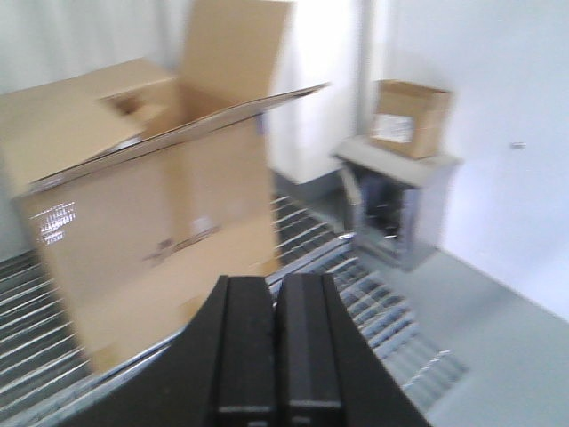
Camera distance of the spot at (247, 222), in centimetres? 100.6cm
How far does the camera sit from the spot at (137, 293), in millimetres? 898mm
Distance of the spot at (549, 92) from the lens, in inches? 43.3in
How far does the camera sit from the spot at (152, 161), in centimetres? 80.9cm
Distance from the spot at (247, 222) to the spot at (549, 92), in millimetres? 819mm
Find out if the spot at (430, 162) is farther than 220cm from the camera nope
